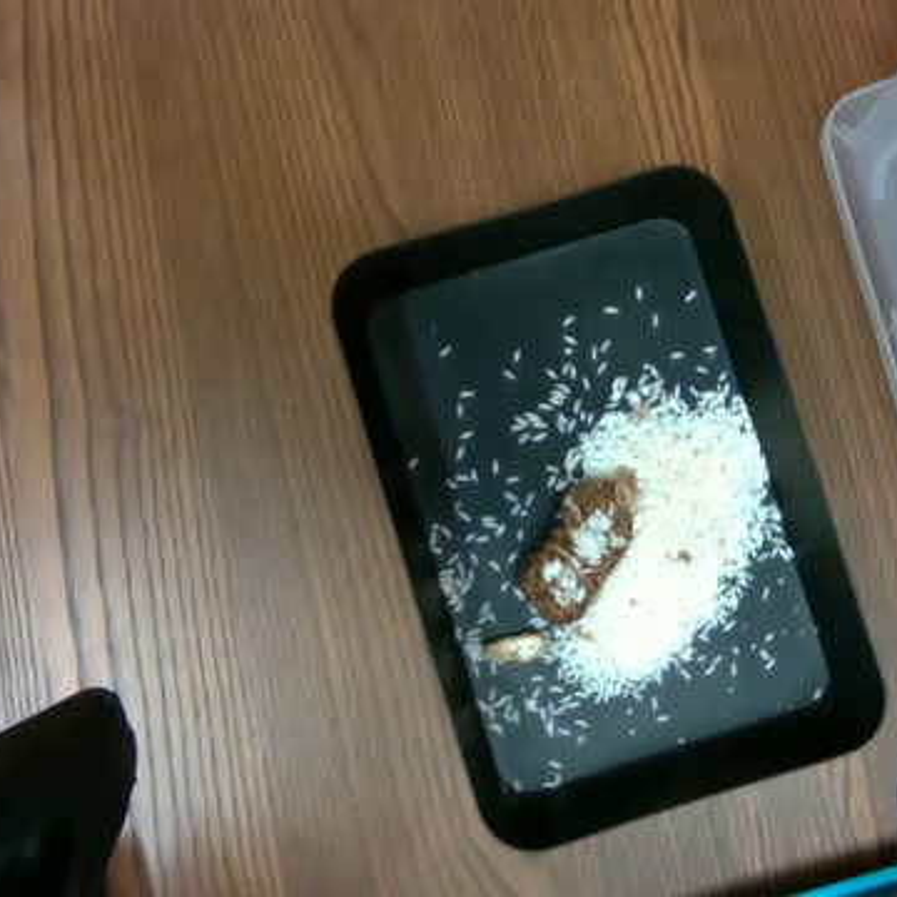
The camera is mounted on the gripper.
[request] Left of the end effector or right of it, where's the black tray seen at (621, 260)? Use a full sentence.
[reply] For alignment with the black tray seen at (621, 260), the direction of travel is right.
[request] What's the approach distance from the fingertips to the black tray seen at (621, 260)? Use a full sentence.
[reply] Only counting the approach direction, the black tray seen at (621, 260) is forward of the fingertip plane by 0.330 m.
